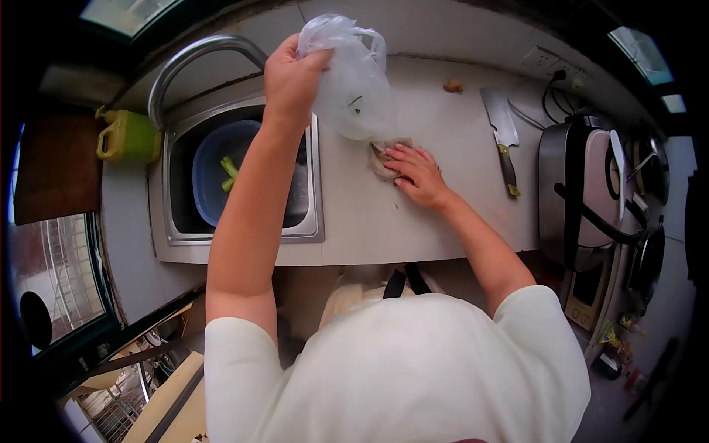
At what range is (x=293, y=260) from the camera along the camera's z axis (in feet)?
1.659

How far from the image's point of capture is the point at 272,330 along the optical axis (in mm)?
240

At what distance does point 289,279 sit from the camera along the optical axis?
1.485m

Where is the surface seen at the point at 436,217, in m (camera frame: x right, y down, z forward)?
(0.170, -0.019, 0.463)

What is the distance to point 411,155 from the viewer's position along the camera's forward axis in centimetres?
42.8

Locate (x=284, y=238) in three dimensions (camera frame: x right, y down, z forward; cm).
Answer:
(-16.9, 2.7, 51.0)

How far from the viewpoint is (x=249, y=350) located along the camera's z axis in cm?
17.6

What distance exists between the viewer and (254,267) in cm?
23.0

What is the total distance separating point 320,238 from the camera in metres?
0.487

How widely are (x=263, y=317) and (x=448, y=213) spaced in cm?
34.3

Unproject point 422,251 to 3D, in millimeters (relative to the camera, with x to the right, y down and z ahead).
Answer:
(139, 53, 464)

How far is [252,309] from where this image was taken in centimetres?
22.5

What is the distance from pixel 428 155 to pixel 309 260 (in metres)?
0.342

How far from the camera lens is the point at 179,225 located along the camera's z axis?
538mm
